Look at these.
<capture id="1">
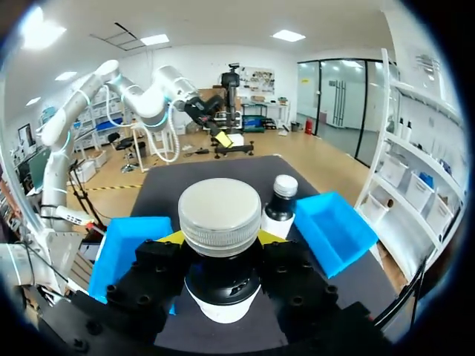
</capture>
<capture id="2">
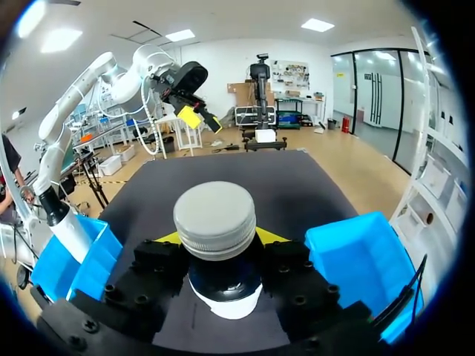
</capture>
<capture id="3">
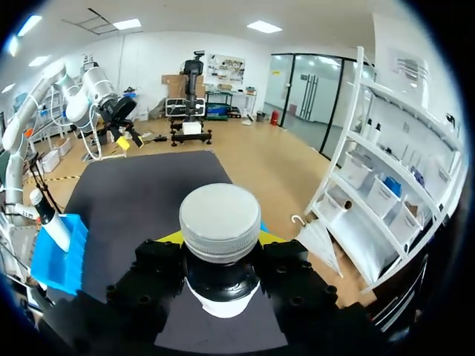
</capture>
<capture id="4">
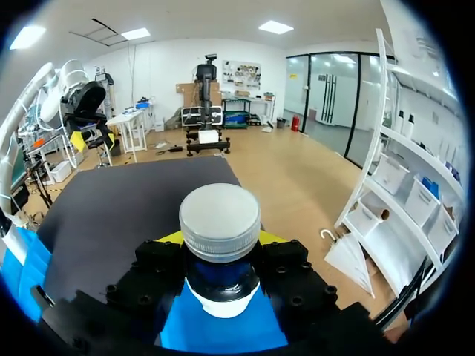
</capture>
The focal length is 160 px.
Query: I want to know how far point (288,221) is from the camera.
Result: About 130.9 cm.
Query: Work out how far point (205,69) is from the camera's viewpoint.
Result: About 192.5 cm.
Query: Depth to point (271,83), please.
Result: About 396.3 cm.
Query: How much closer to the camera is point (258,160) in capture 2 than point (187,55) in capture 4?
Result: 252.2 cm.
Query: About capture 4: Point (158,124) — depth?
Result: About 351.4 cm.
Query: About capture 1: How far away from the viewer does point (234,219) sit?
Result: About 7.5 cm.
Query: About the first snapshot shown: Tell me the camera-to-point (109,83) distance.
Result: About 46.7 cm.
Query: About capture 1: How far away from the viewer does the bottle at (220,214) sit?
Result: About 7.7 cm.
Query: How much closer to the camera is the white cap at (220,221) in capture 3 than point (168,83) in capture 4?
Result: 323.1 cm.
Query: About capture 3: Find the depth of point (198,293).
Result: About 9.4 cm.
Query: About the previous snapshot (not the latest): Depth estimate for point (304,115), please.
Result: About 339.6 cm.
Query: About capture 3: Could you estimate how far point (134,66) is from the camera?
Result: About 274.2 cm.
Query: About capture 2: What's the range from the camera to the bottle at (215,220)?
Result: About 7.2 cm.
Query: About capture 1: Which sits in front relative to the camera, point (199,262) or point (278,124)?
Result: Point (199,262).
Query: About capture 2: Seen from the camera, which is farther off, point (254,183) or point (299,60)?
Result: Point (299,60).
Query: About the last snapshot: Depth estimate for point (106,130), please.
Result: About 29.2 cm.
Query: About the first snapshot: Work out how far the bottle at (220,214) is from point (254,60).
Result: About 483.4 cm.
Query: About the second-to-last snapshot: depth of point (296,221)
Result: About 144.9 cm.
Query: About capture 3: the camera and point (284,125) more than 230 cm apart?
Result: Yes.
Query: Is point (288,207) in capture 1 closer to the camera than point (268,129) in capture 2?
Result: Yes.
